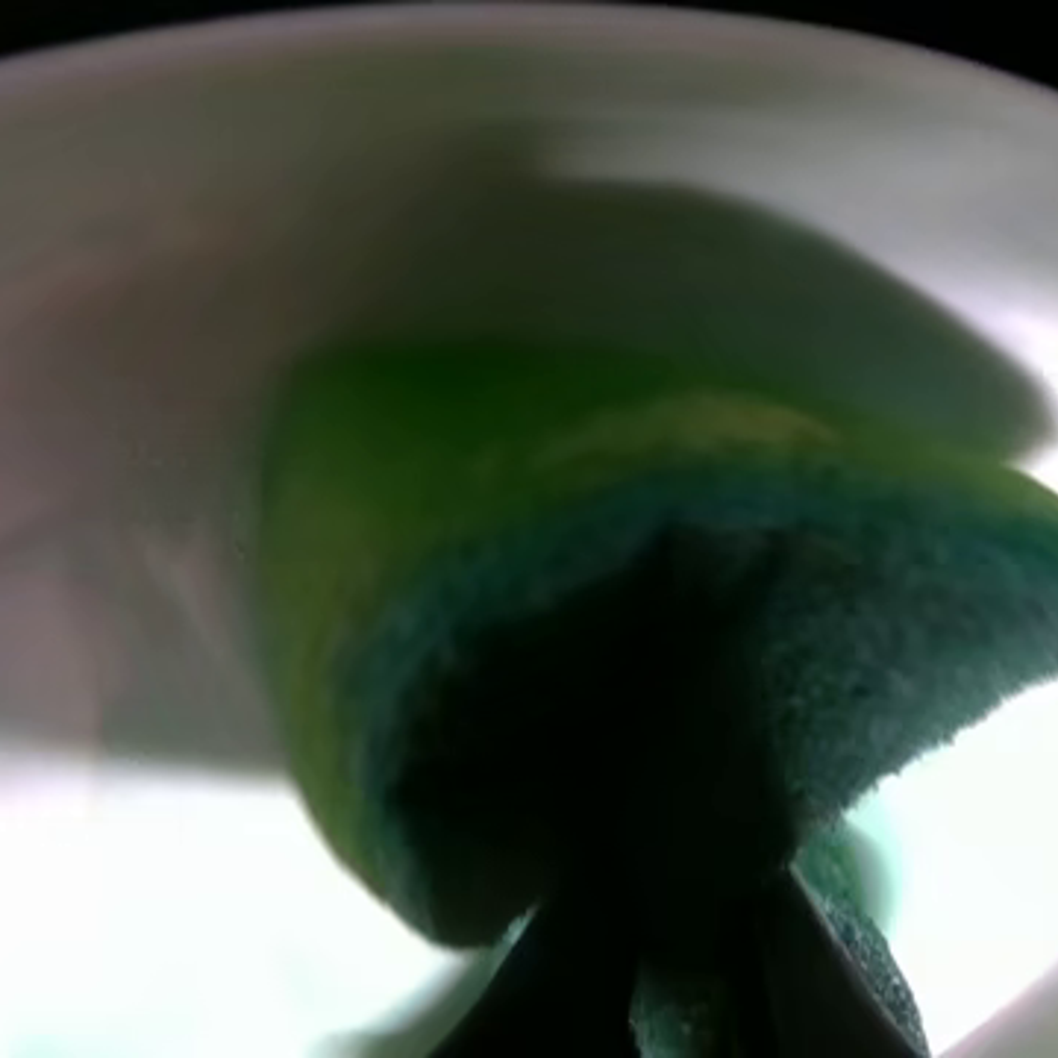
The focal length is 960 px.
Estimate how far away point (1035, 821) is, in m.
0.12
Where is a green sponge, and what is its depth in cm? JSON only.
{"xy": [650, 592], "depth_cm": 7.6}
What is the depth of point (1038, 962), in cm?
14.5
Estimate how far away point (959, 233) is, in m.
0.07
